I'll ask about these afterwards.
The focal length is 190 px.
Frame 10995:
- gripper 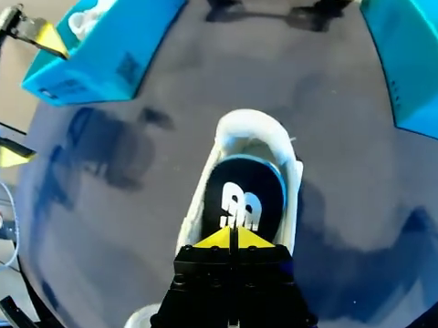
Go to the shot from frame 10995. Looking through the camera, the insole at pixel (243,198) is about 12.5 cm away.
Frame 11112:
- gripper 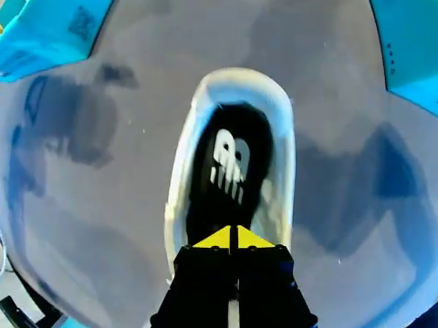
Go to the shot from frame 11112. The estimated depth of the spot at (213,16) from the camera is 17.7 cm.
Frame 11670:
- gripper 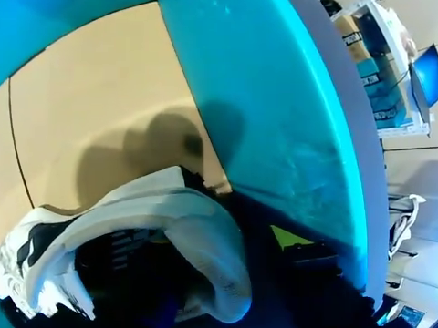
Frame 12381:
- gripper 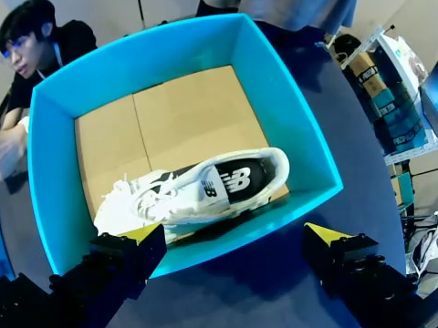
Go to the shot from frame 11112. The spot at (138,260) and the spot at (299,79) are 29.9 cm apart.
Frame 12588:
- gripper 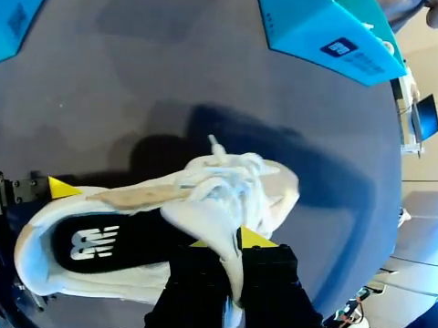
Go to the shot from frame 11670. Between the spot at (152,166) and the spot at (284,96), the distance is 13.2 cm.
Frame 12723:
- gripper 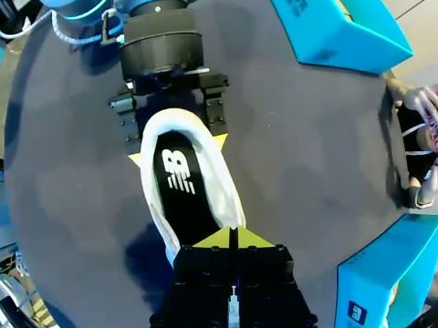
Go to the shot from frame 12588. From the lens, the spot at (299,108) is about 28.2 cm away.
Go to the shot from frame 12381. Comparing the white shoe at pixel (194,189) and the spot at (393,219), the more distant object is the spot at (393,219).
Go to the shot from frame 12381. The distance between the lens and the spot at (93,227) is 28.0 cm.
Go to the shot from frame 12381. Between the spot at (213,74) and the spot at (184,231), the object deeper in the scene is the spot at (213,74).
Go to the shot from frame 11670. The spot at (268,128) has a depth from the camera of 9.0 cm.
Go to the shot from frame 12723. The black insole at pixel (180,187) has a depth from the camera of 22.4 cm.
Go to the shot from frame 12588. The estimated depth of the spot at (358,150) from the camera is 35.3 cm.
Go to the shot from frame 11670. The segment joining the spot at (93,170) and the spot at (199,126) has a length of 10.9 cm.
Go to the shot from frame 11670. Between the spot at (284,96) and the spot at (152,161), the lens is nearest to the spot at (284,96).
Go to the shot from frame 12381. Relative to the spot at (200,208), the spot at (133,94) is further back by 11.8 cm.
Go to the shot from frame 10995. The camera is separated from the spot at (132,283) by 22.8 cm.
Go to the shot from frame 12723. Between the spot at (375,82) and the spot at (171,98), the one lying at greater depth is the spot at (375,82).
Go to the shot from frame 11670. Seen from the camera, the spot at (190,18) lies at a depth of 10.8 cm.
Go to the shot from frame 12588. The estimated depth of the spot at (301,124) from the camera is 28.3 cm.
